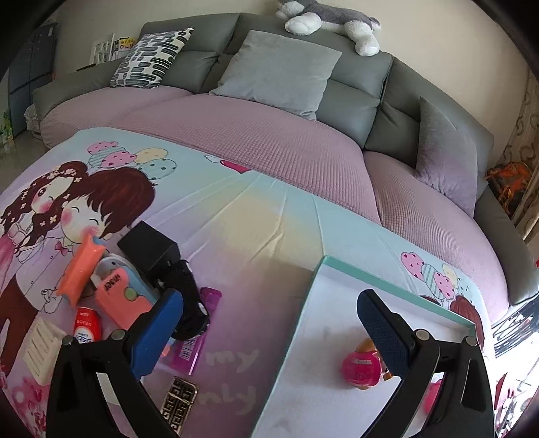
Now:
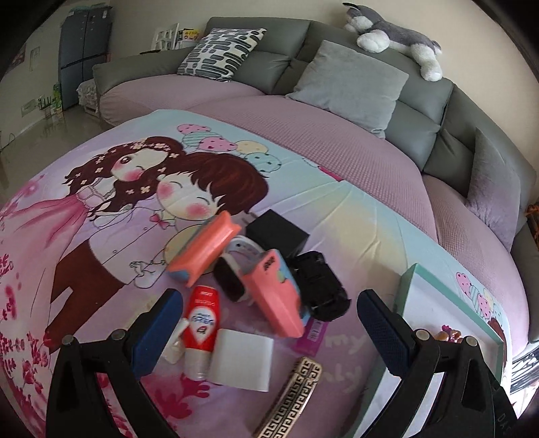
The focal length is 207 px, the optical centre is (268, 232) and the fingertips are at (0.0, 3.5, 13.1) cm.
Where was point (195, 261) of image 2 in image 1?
[69, 286]
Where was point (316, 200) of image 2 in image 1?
[207, 199]
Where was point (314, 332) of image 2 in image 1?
[187, 350]
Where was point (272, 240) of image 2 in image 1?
[136, 254]
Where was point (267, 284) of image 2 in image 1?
[111, 304]
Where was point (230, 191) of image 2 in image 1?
[117, 207]
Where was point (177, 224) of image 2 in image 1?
[73, 249]
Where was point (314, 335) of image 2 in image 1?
[187, 353]
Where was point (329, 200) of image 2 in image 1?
[222, 195]
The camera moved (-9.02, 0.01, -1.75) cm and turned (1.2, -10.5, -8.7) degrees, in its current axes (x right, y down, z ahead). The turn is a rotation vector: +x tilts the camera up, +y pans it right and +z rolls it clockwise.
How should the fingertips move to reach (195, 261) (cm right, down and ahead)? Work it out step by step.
In image 1: (69, 286)
Lens distortion: too large to triangulate
Estimated depth ≈ 15.0 cm
Right of the camera ≈ -5.5 cm
Down from the camera ≈ 2.3 cm
From the fingertips = (right, down, depth) − fingertips = (-5.5, 2.3, 15.0) − (0.0, 3.5, 13.1) = (-5.5, -1.2, 1.9) cm
Between the fingers? no
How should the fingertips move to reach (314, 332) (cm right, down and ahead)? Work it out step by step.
In image 1: (187, 350)
Lens distortion: too large to triangulate
Estimated depth ≈ 15.8 cm
Right of the camera ≈ 3.9 cm
Down from the camera ≈ 8.5 cm
From the fingertips = (right, down, depth) − fingertips = (3.9, 8.5, 15.8) − (0.0, 3.5, 13.1) = (3.9, 5.0, 2.7) cm
Between the fingers? no
